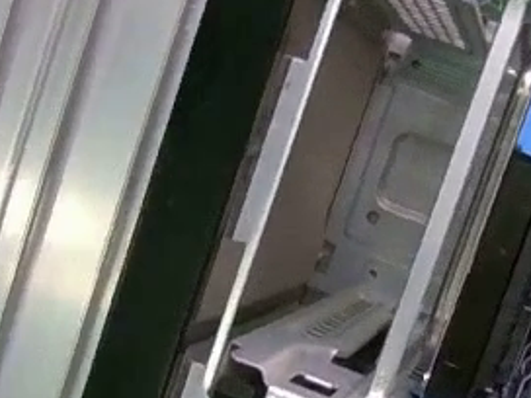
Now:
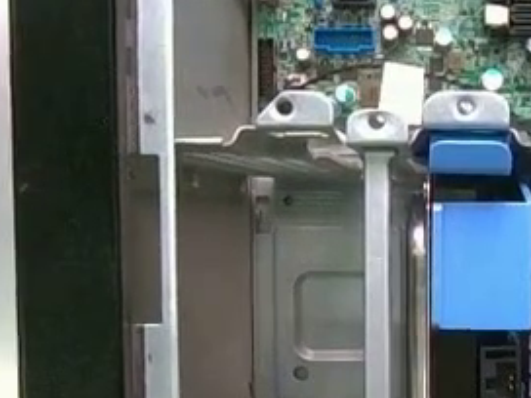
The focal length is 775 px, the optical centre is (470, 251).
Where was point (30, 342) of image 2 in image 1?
[205, 34]
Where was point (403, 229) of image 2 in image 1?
[517, 70]
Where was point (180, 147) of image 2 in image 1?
out of view
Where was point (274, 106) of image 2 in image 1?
out of view
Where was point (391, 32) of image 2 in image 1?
out of view
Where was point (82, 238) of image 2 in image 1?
out of view
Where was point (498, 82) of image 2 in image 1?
out of view
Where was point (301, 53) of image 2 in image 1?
out of view
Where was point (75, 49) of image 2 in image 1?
out of view
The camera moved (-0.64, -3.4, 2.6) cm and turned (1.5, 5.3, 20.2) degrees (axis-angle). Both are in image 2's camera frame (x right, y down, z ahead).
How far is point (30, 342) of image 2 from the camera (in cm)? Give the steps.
Same point in image 1: (205, 34)
Lens distortion: small
Corrected for the turn = (205, 34) rotated by (-1.5, -5.3, -20.2) degrees = (67, 168)
Disparity in y = 168 - 342 = -174 px
Pixels from centre = 168 - 251 = -83 px
Depth = (focal length * move down - pixels from centre * move ahead) / disparity = (775 * (-3.4) - (-83) * 2.6) / (-174) = (-2635 - (-215.8)) / (-174) = -2419.2 / (-174) = 13.9 cm
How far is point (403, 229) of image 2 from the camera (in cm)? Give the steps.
Same point in image 1: (517, 70)
Lens distortion: small
Corrected for the turn = (517, 70) rotated by (-1.5, -5.3, -20.2) degrees = (385, 98)
Disparity in y = 98 - 229 = -131 px
Pixels from centre = 98 - 251 = -153 px
Depth = (focal length * move down - pixels from centre * move ahead) / disparity = (775 * (-3.4) - (-153) * 2.6) / (-131) = (-2635 - (-397.8)) / (-131) = -2237.2 / (-131) = 17.1 cm
